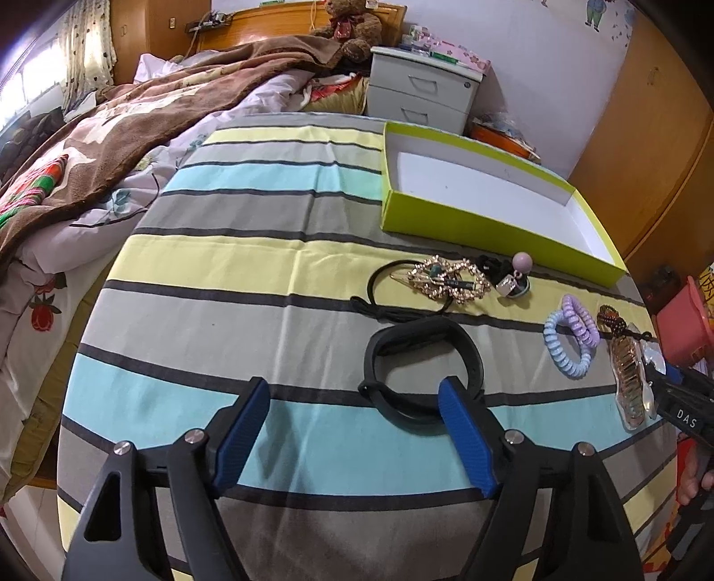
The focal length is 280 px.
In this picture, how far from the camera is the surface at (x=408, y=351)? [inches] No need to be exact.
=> Maybe 6 inches.
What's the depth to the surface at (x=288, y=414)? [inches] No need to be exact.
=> The depth is 5 inches.
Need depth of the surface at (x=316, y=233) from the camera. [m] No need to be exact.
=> Estimated at 0.18 meters.
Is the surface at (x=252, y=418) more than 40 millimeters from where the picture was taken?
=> yep
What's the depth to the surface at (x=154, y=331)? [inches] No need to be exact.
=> It's about 5 inches away.
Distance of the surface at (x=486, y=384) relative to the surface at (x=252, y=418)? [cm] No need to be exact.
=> Looks like 12 centimeters.
